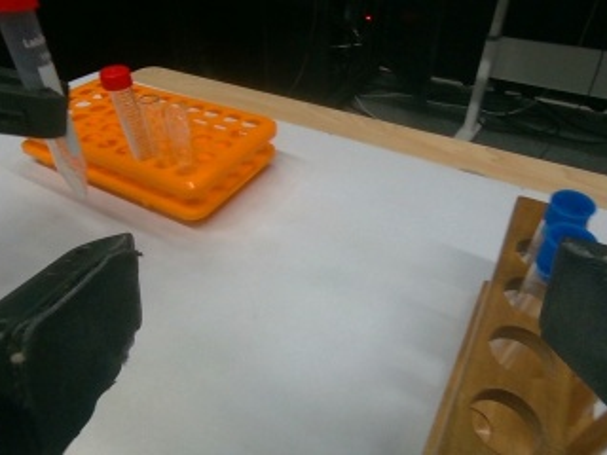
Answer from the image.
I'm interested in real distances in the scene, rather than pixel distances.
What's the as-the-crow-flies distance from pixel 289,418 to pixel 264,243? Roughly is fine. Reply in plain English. Around 140 mm.
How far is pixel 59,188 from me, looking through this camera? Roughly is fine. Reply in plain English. That's 385 mm.
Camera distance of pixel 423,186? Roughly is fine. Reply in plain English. It's 382 mm away.
